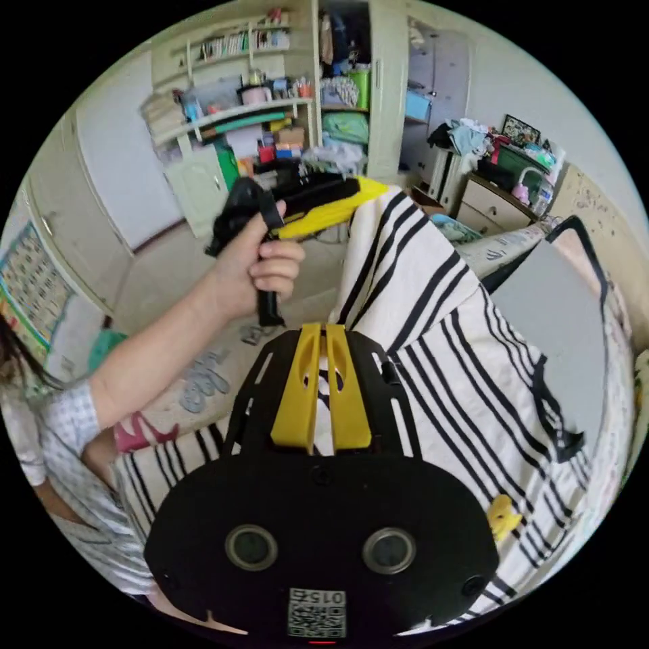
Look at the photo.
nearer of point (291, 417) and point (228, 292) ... point (291, 417)
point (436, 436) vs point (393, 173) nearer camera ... point (436, 436)
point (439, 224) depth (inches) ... 29.2
